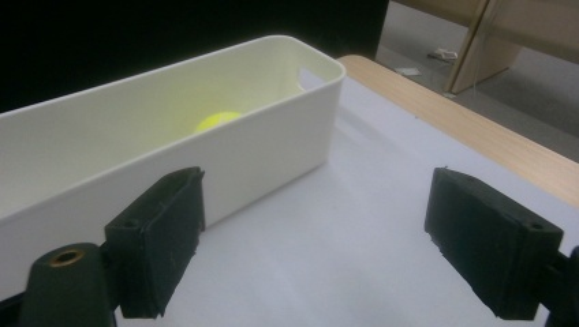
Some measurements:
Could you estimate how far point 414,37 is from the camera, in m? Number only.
2.149

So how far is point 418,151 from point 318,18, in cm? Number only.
111.8

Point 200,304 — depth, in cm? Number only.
19.8

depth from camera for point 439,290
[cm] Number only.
20.3

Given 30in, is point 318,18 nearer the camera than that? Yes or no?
No

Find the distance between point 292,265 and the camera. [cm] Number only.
21.7

